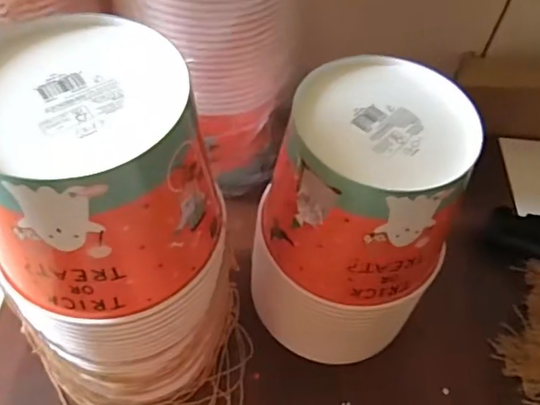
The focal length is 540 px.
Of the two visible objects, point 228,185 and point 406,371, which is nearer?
point 406,371

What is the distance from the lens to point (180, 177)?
0.314 metres

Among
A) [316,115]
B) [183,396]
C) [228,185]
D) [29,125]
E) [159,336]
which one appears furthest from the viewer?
[228,185]

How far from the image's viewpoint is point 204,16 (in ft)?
1.445

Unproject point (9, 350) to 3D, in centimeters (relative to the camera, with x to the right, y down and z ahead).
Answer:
(-24.8, 14.1, 51.4)

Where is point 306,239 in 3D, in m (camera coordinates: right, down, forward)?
(0.028, 0.027, 0.403)

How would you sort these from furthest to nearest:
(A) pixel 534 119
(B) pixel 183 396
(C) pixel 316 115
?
(A) pixel 534 119, (B) pixel 183 396, (C) pixel 316 115

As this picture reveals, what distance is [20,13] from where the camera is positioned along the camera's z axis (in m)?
0.459

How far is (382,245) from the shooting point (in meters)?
0.377

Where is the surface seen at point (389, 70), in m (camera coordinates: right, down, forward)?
(0.091, -0.100, 0.410)

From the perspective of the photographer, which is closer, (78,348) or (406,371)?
(78,348)

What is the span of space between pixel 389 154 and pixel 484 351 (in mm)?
296

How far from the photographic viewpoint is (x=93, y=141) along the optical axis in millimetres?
290

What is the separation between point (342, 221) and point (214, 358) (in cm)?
22.5

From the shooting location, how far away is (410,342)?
546 millimetres

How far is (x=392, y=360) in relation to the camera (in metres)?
0.536

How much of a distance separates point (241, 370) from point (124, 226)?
10.66 inches

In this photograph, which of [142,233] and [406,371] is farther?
[406,371]

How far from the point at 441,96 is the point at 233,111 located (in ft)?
0.699

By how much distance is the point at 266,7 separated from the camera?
1.506ft

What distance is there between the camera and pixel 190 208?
0.336 meters

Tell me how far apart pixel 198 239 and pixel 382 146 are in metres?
0.142

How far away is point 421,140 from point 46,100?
244mm
